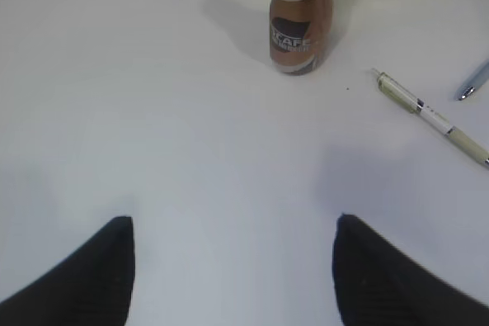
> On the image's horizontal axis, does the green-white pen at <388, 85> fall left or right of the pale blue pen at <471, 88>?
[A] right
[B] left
[B]
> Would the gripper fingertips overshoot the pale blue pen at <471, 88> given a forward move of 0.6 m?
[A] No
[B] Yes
[B]
